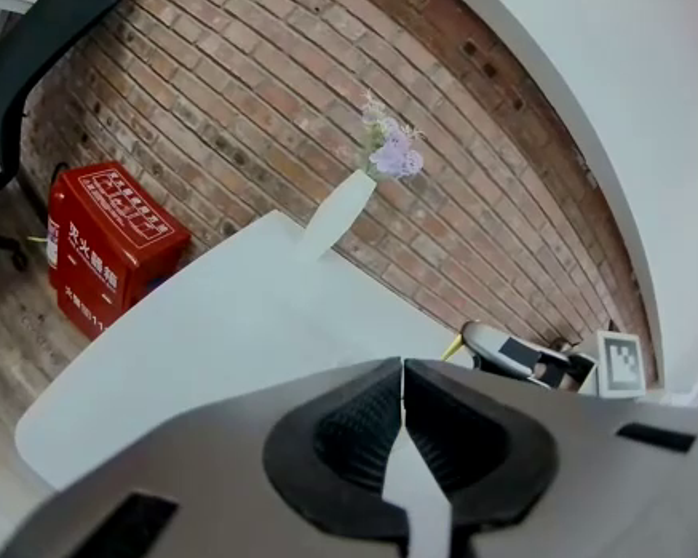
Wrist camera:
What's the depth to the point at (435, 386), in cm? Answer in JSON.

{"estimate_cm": 8.6}

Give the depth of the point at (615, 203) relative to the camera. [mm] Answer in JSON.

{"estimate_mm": 445}

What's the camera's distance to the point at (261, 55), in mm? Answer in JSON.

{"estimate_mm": 443}

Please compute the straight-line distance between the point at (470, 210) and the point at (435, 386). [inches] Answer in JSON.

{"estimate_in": 24.6}

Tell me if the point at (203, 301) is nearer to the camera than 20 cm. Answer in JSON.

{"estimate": false}

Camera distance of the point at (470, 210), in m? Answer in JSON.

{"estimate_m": 0.586}

